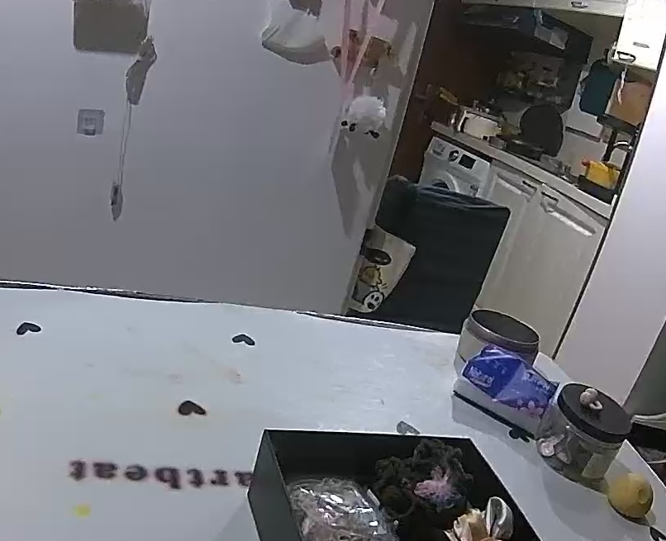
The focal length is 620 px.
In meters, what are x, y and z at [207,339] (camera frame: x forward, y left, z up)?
(0.725, 0.149, -0.081)

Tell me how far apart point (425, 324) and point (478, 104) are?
2264mm

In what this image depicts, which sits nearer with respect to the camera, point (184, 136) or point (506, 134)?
point (184, 136)

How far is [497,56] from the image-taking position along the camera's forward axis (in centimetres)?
359.4

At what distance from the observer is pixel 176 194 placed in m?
1.363

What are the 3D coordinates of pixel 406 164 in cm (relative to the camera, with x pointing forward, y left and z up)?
(366.6, -44.2, 64.5)

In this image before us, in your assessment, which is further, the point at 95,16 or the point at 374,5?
the point at 374,5

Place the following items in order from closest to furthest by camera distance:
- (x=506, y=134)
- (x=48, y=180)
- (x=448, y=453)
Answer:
(x=448, y=453) → (x=48, y=180) → (x=506, y=134)

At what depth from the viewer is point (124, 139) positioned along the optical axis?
4.214 ft

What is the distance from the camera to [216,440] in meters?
0.548

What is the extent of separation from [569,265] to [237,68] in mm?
1593

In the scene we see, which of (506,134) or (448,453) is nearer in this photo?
(448,453)

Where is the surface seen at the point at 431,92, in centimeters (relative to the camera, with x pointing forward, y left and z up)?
(356.6, -60.0, 108.5)

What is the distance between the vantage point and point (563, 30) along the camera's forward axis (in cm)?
293.9

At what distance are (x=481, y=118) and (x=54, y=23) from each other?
249.9cm

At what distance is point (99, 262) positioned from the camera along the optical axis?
4.467 ft

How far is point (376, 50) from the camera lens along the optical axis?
1.344 m

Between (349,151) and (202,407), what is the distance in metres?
0.952

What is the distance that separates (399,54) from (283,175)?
0.397m

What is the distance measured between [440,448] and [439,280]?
1.201 m

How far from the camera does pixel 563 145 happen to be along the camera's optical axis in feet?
10.426

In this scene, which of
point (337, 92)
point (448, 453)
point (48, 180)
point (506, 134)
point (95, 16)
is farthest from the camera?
point (506, 134)

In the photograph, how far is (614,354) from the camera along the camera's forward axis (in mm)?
2023
